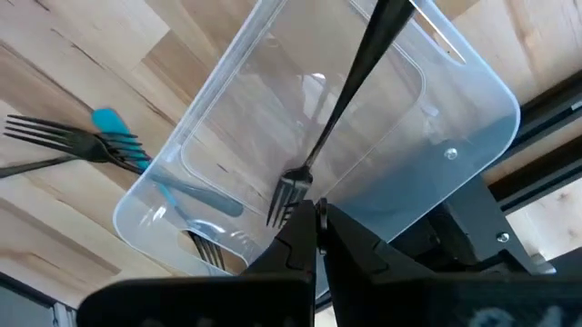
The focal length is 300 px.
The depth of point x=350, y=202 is 10.4 inches.
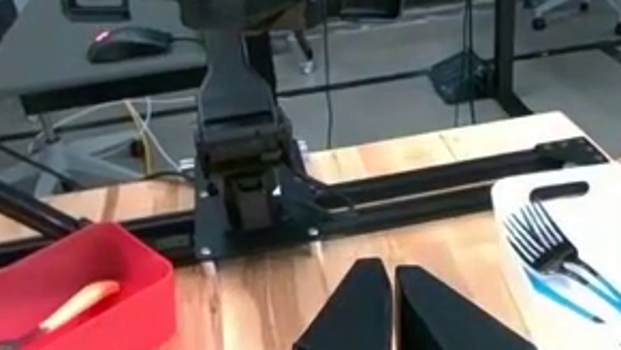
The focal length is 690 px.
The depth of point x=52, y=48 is 44.5 inches.
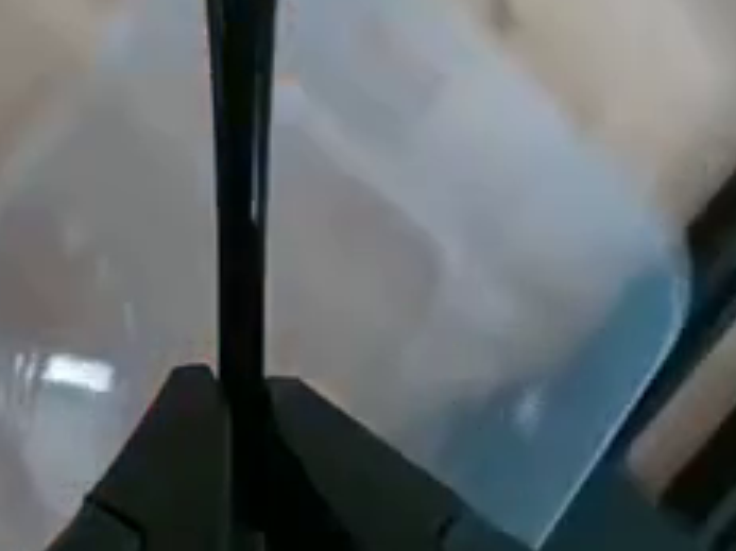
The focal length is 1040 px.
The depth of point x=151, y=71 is 10.5 inches.
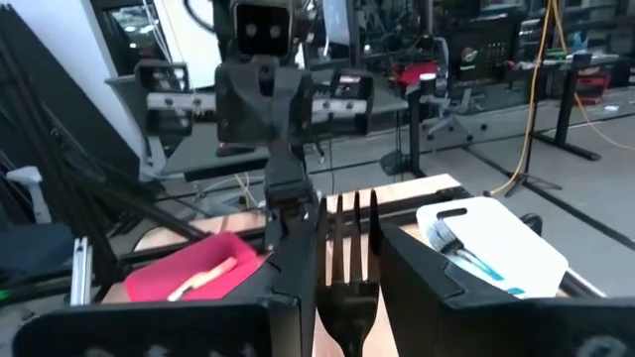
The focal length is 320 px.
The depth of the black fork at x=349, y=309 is 3.8 inches.
